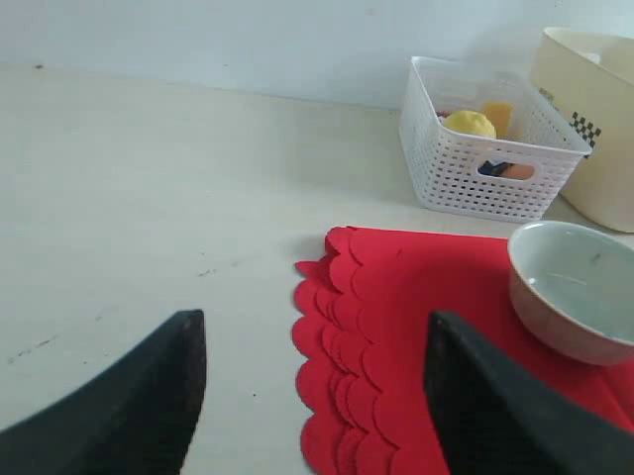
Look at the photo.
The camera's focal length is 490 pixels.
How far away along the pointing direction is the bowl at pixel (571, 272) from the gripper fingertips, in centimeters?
25.9 cm.
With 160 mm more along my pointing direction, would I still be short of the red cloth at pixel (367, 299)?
Yes.
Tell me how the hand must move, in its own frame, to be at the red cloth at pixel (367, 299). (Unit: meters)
Right: 0.037 m, then down: 0.116 m, then forward: 0.221 m.
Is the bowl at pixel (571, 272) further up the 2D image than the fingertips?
Yes.
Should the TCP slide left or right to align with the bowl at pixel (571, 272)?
Right.
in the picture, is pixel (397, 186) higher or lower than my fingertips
Higher.
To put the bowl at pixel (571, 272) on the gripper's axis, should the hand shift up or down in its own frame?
Down.
